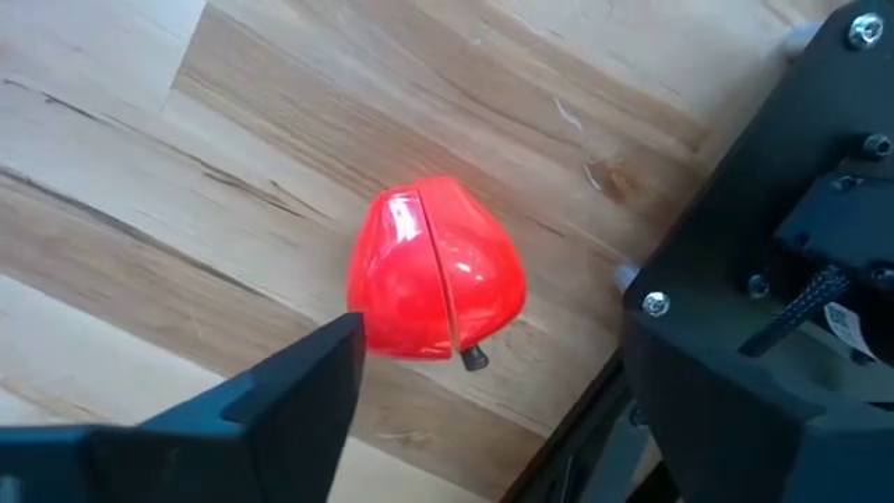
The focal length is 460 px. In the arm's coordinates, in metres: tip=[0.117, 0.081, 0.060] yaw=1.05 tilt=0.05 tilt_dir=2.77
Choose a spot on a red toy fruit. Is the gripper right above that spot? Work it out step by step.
Red toy fruit: at (436, 274)
Where the gripper would land: (489, 290)
Gap right in the image ≈ -0.015 m
Gap up in the image ≈ 0.005 m
Image right, in the arm's axes = (cos(yaw), sin(yaw)) = (cos(1.05), sin(1.05)) = (0.498, 0.867)
Image up, in the arm's axes = (-sin(yaw), cos(yaw)) = (-0.867, 0.498)
Move = gap right * image right + gap up * image up = -0.015 * (0.498, 0.867) + 0.005 * (-0.867, 0.498) = (-0.012, -0.011) m
New position = tip + move = (0.117, 0.081) + (-0.012, -0.011) = (0.105, 0.070) m
Length of the move = sqrt((-0.012)^2 + (-0.011)^2) = 0.016 m
Lined up (within 0.02 m)? 0.016 < 0.02, so yes
